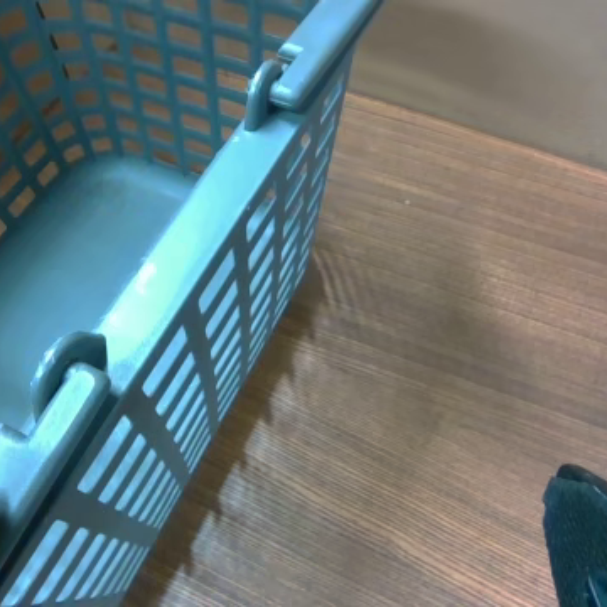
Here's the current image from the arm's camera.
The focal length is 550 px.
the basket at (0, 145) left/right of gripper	Left.
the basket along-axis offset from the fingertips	35.2 centimetres.
